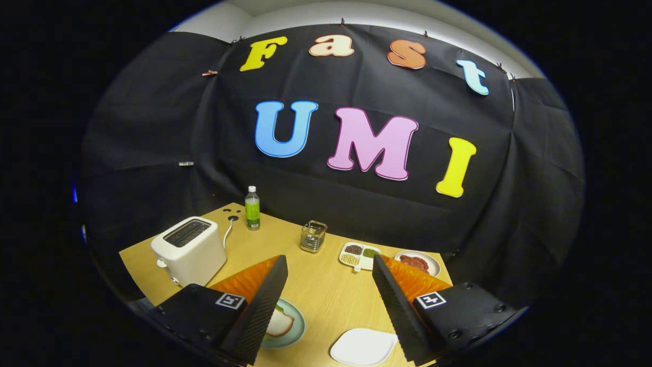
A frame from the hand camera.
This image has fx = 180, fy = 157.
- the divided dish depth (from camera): 591 millimetres
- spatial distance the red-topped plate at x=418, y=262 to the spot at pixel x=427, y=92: 825 millimetres
